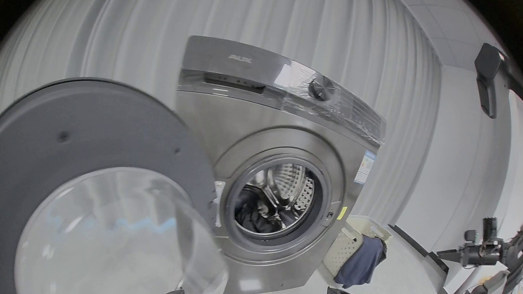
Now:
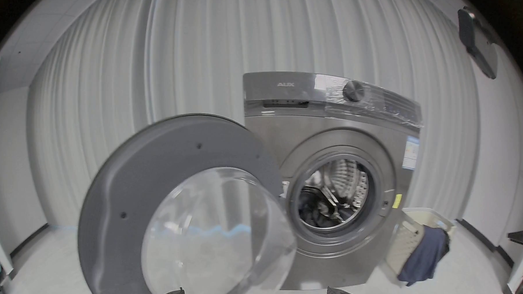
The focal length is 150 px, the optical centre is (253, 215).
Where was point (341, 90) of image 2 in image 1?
[308, 83]
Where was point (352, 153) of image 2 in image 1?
[305, 158]
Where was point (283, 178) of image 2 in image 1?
[218, 178]
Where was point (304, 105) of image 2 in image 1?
[258, 90]
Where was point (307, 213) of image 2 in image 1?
[245, 215]
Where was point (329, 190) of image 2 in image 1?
[271, 190]
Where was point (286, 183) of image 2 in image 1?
[221, 184]
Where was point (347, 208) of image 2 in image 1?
[288, 210]
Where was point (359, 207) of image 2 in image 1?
[301, 213]
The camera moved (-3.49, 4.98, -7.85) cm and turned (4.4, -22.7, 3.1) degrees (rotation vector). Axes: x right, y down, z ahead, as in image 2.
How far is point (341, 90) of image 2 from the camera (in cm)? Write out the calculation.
Match in image 1: (308, 83)
Lens distortion: too large to triangulate
Depth by eye ≈ 28.4 cm
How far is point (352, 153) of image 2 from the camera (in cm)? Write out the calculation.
Match in image 1: (305, 158)
Lens distortion: too large to triangulate
Depth by eye ≈ 37.1 cm
